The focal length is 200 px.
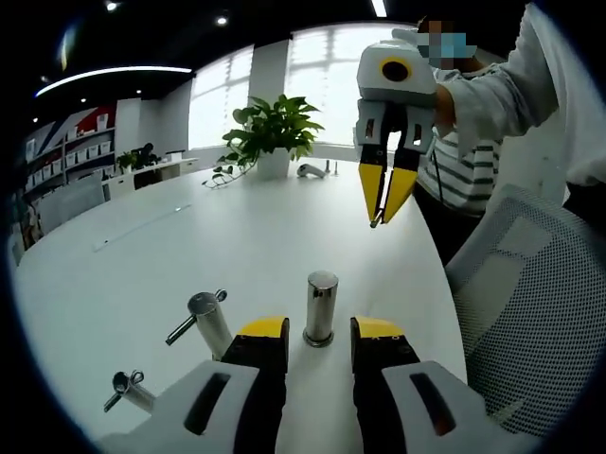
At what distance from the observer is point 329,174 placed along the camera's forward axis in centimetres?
96.3

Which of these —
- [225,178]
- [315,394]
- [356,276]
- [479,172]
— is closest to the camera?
[315,394]

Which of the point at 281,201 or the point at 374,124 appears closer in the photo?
the point at 374,124

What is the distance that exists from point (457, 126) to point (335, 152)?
89.34 inches

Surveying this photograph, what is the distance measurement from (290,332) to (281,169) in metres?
0.730

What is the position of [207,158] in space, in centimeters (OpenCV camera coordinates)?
(-204.4, -134.2, 315.6)

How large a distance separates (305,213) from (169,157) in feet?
12.641

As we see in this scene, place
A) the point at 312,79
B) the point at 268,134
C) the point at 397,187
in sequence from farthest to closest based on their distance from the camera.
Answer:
the point at 312,79 > the point at 268,134 > the point at 397,187

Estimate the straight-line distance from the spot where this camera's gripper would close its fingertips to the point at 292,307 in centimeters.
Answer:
7.4

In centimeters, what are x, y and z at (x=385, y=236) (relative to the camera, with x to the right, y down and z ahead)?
(12.0, 1.2, 33.8)

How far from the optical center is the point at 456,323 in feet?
0.502

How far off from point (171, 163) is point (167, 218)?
10.130ft

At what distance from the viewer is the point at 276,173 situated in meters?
0.789

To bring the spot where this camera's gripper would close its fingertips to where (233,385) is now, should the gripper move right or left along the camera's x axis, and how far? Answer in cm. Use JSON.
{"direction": "left", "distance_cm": 3.0}

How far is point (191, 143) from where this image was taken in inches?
128.00

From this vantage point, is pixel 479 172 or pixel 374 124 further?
pixel 479 172

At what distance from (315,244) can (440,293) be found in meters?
0.191

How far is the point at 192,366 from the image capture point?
105 mm

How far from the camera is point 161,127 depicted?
3370 millimetres

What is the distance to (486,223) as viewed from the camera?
0.669ft

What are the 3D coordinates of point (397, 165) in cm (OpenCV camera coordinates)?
(6.6, -5.4, 15.1)

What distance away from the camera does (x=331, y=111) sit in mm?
2158

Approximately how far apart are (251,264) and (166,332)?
13.8 cm

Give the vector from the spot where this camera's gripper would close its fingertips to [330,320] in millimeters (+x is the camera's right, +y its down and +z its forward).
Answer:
(6, 8, 21)

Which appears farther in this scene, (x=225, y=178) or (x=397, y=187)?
(x=225, y=178)

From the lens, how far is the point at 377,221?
0.508 feet

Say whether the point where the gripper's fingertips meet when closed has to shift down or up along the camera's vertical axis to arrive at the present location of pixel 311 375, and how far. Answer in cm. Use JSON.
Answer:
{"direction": "down", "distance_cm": 4.6}
